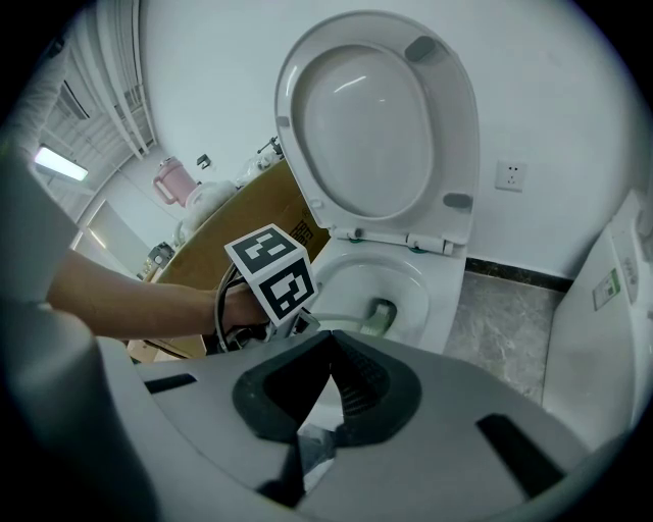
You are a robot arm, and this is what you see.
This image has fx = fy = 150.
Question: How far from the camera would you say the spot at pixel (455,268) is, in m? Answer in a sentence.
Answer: Along the camera's viewing axis, the spot at pixel (455,268) is 0.24 metres out.

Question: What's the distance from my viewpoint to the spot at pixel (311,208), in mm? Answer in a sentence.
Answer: The spot at pixel (311,208) lies at roughly 394 millimetres from the camera.

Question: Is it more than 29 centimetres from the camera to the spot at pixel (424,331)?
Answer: No.

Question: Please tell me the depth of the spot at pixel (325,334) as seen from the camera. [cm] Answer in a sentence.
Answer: The spot at pixel (325,334) sits 10 centimetres from the camera.

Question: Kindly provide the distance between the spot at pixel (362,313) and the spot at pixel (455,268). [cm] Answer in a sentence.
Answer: Going straight from the spot at pixel (362,313) to the spot at pixel (455,268) covers 30 centimetres.

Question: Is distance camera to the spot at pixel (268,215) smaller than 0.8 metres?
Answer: Yes.

